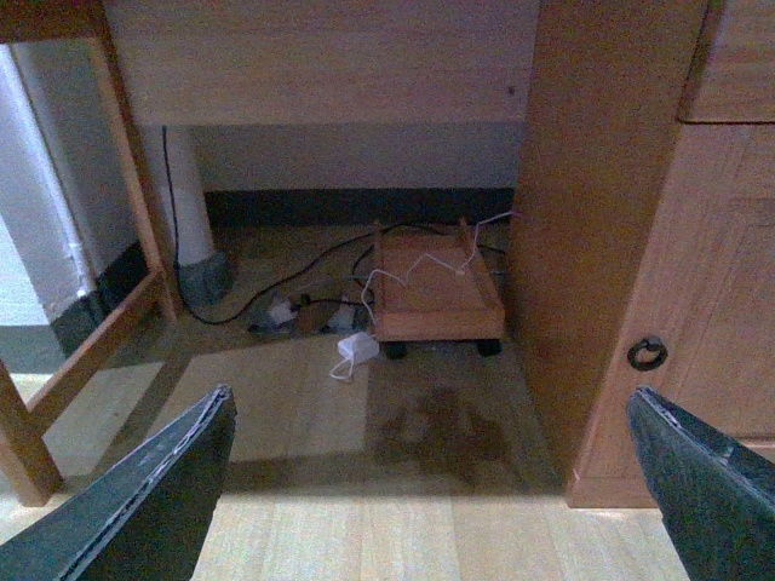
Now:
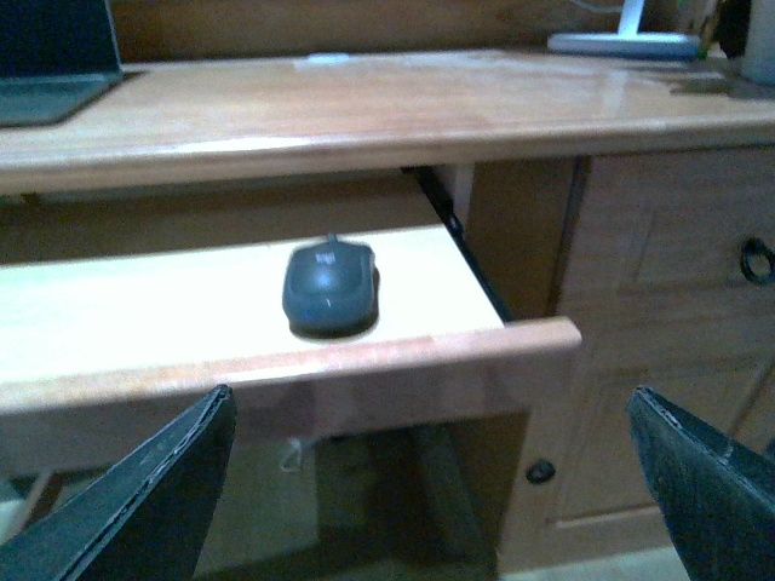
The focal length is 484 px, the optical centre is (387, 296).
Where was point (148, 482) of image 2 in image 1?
on the gripper
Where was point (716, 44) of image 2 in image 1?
out of view
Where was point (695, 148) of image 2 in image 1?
out of view
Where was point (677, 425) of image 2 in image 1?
on the gripper
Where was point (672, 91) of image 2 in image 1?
out of view
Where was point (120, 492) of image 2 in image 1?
on the gripper
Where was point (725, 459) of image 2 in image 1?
on the gripper
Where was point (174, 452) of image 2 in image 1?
on the gripper
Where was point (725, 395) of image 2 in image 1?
out of view
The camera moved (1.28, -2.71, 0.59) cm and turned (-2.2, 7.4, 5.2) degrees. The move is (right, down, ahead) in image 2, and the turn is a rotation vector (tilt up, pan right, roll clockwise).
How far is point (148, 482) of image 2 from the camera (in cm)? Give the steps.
Same point in image 1: it moves with the camera, so can't triangulate
Depth by eye ≈ 7.1 cm
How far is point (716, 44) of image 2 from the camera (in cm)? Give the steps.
Same point in image 1: out of view, so can't triangulate
Depth by eye ≈ 68.5 cm
